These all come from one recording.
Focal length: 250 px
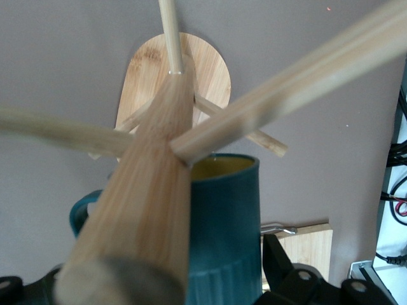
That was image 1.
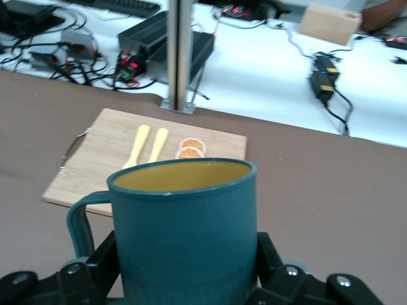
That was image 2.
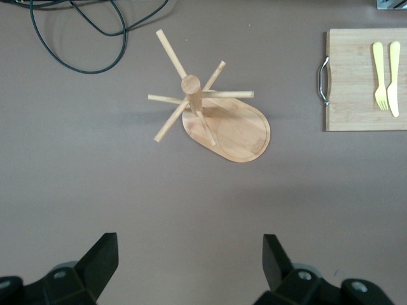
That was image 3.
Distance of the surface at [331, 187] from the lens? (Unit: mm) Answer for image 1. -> 400
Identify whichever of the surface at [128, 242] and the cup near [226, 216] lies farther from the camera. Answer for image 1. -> cup near [226, 216]
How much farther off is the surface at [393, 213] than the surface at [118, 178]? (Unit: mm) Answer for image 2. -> 334
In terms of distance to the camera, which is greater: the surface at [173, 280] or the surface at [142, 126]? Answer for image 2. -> surface at [142, 126]
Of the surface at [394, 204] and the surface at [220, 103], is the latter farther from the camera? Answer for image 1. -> No
